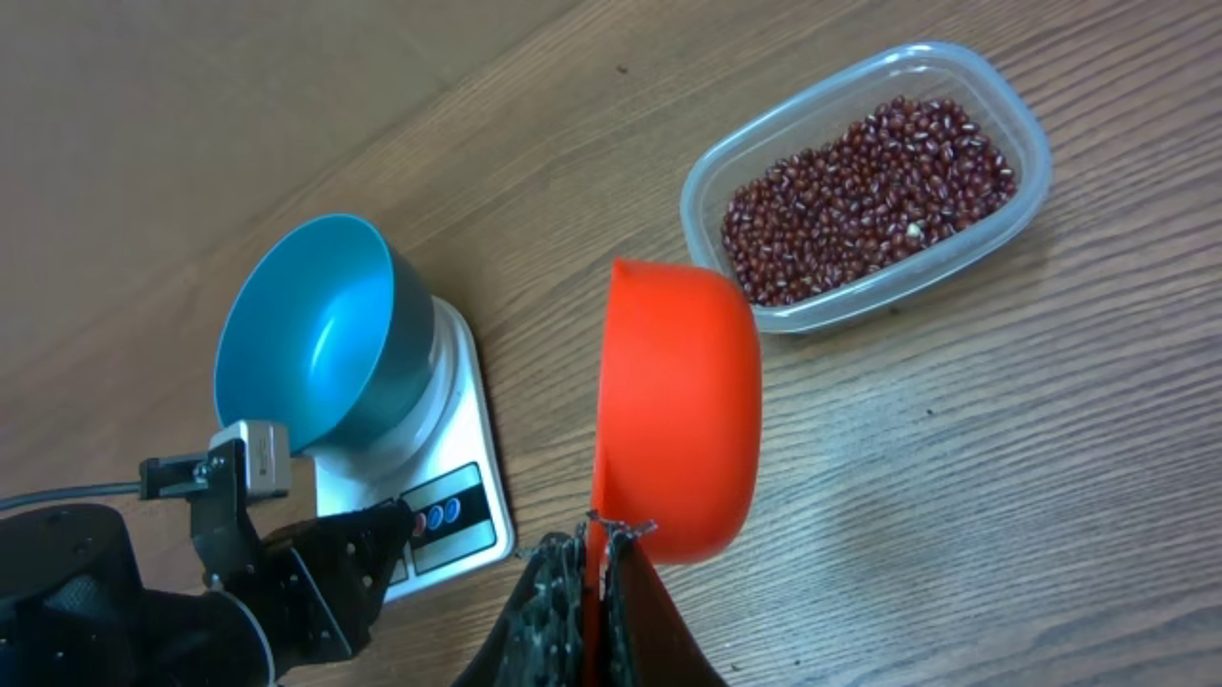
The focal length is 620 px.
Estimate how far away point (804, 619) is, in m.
0.305
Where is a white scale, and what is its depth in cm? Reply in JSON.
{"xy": [430, 464], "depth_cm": 41.6}
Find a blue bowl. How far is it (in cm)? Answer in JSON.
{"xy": [325, 346], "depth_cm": 47.0}
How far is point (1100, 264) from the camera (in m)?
0.297
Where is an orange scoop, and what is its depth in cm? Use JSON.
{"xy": [676, 445], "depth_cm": 10.0}
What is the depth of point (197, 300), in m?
0.665
